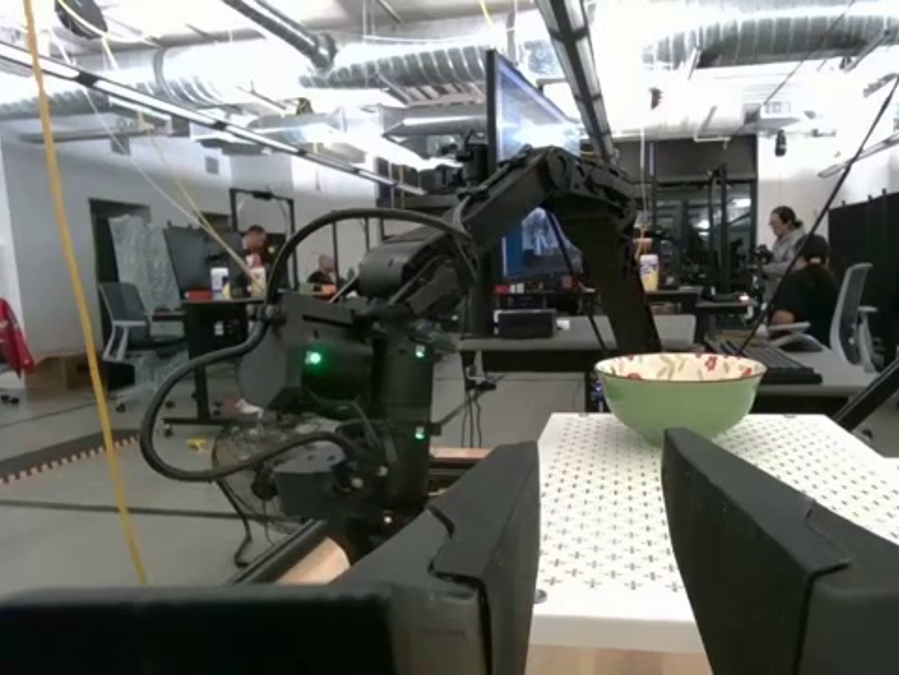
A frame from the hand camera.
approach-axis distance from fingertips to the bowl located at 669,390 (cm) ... 25.9
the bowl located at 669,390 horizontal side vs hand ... right
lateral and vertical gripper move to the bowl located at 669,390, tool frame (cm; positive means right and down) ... 7.3, 10.6
